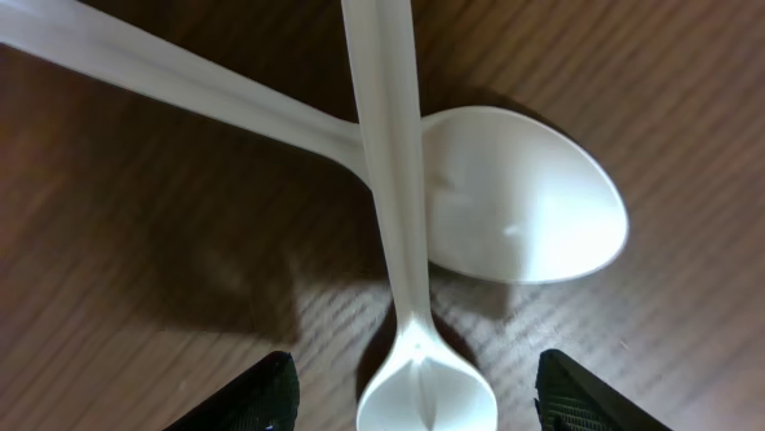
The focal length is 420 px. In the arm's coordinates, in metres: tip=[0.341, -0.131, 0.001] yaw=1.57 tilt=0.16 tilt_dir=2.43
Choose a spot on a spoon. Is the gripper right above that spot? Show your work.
Spoon: pixel (427, 414)
Going straight down, the gripper lands at: (404, 358)
Gap right in the picture: about 0.005 m
Gap up in the picture: about -0.018 m
Picture right, in the arm's axes = (cos(yaw), sin(yaw)) = (cos(1.57), sin(1.57)) = (0.001, 1.000)
Picture up, in the arm's axes = (-sin(yaw), cos(yaw)) = (-1.000, 0.001)
Move = gap right * picture right + gap up * picture up = 0.005 * (0.001, 1.000) + (-0.018) * (-1.000, 0.001) = (0.018, 0.005) m
Goal = tip + move = (0.341, -0.131) + (0.018, 0.005) = (0.359, -0.126) m
Distance to move = sqrt(0.018^2 + 0.005^2) = 0.019 m
Lined up (within 0.02 m)? 0.019 < 0.02, so yes
